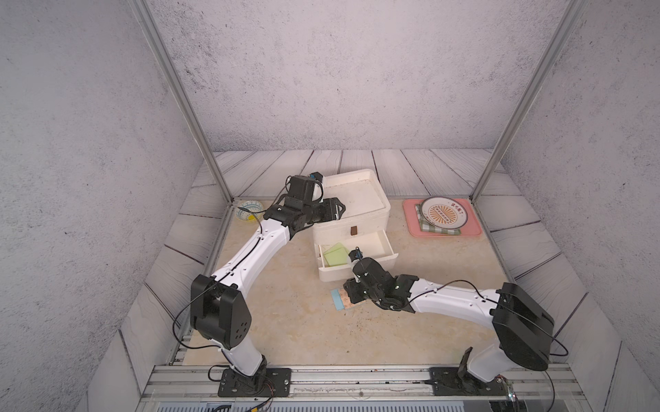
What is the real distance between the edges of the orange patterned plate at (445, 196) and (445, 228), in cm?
16.6
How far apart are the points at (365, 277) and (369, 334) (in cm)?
31.0
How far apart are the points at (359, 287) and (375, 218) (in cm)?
23.4
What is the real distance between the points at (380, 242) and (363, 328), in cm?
30.7
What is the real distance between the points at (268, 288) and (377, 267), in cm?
48.0
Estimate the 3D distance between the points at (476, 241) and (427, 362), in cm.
54.3
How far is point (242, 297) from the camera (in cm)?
46.0
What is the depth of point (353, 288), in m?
0.745
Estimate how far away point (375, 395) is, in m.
0.731
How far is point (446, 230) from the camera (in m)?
1.078
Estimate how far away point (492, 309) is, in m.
0.460
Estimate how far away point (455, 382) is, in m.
0.739
